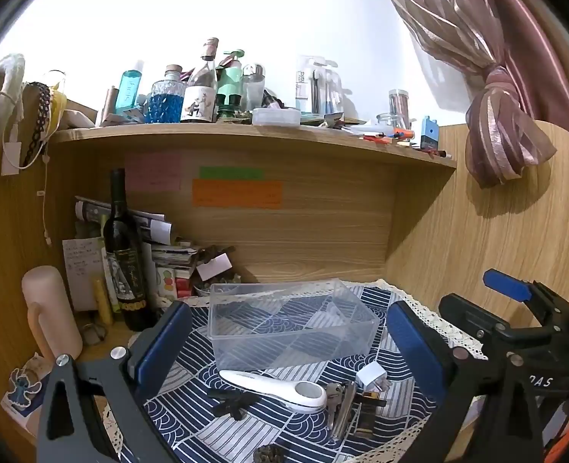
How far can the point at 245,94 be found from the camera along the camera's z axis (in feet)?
1.232

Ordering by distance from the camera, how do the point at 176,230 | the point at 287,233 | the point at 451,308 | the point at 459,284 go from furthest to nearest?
the point at 287,233
the point at 176,230
the point at 459,284
the point at 451,308

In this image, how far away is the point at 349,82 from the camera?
1.710 ft

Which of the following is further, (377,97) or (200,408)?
(377,97)

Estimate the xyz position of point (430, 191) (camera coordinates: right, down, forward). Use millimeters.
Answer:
(337, -94, 462)

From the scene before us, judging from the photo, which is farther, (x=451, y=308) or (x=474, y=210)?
(x=474, y=210)

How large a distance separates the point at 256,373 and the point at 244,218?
343 millimetres

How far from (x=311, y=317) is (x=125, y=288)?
1.192 ft

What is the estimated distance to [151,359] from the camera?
0.065 m

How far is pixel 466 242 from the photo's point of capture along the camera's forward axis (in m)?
0.359

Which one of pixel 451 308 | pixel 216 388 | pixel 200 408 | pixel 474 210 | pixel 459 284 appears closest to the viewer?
pixel 451 308

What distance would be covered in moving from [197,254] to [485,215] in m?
0.580

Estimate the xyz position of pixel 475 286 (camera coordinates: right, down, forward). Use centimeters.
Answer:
(36.4, 10.3, 32.8)

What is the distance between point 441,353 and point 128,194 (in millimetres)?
600

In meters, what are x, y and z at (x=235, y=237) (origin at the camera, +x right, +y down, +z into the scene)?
(-0.116, 0.015, 0.545)

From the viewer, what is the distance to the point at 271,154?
1.686 feet

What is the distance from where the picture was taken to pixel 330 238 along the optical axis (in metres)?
0.596

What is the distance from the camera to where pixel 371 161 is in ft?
1.756

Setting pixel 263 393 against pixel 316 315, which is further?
pixel 316 315

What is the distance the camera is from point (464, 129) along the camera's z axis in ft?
1.108

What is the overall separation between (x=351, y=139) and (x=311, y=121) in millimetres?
68

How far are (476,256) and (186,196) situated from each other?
624 millimetres

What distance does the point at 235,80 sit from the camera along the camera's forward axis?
0.383 meters
